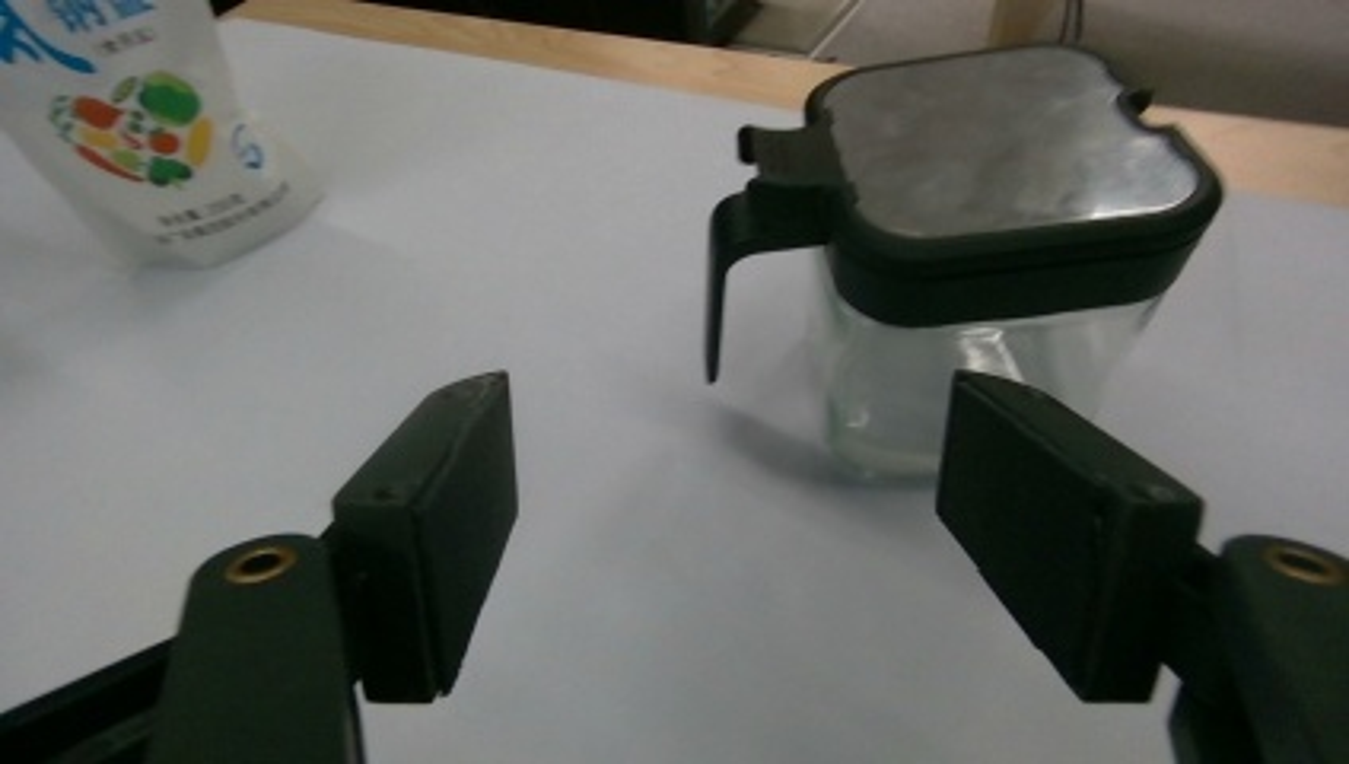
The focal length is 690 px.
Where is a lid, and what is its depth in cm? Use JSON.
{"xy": [1000, 202], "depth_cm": 13.7}
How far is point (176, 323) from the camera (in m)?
0.294
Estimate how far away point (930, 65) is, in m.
0.172
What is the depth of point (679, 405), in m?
0.229
